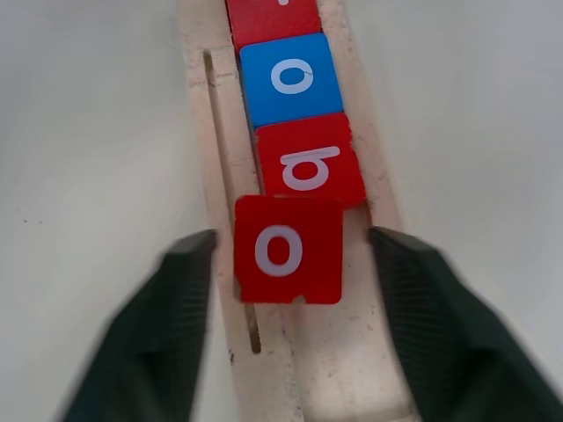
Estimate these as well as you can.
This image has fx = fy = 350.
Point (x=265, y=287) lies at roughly 10 cm from the camera.
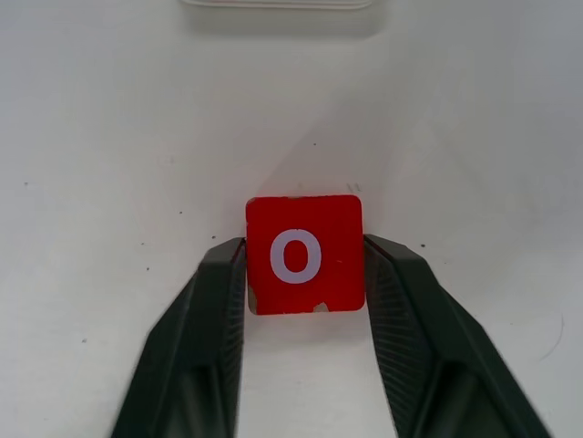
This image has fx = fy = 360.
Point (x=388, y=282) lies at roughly 8 cm from the camera.
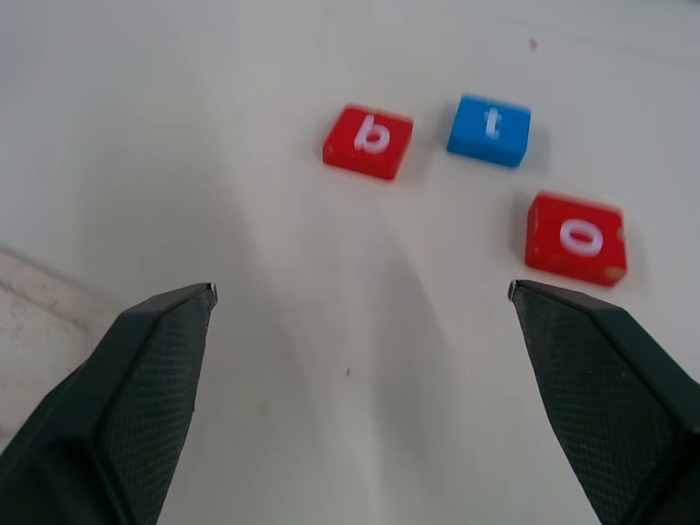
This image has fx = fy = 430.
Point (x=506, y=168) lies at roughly 18 cm from the camera.
